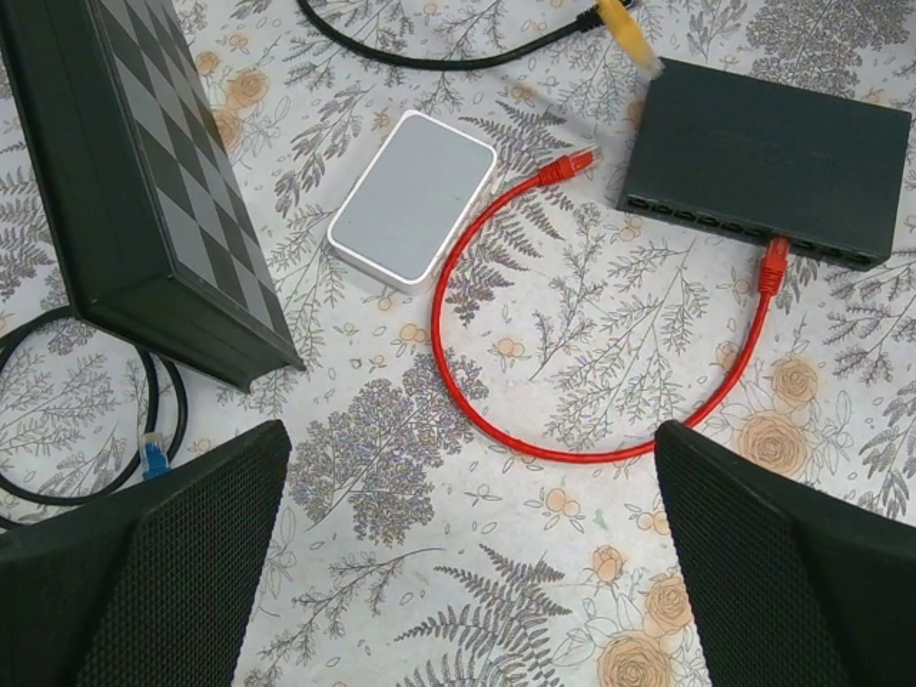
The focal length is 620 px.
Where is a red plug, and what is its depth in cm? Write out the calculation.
Location: (772, 271)
Edges: (768, 298), (778, 238)
Span in the image = √((778 - 768)² + (298 - 238)²) = 61 px
Real span ≈ 3.7 cm
Depth = focal length · real span / span in the image = 620 · 3.7 / 61 = 37.6 cm
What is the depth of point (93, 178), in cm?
23.7
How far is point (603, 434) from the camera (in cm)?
35.8
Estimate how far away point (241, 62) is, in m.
0.431
